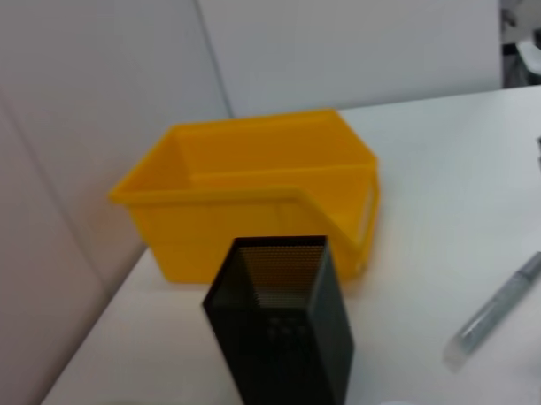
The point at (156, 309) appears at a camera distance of 52.6 centimetres.
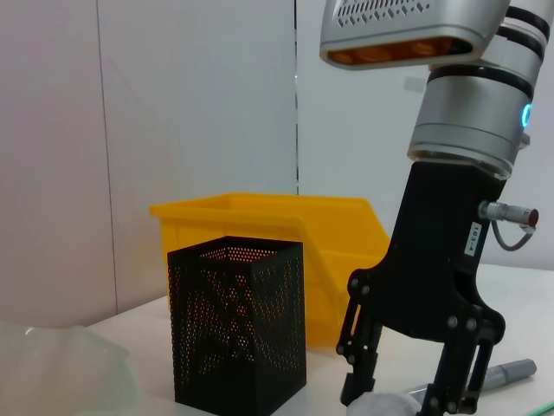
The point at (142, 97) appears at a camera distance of 60.8 centimetres.
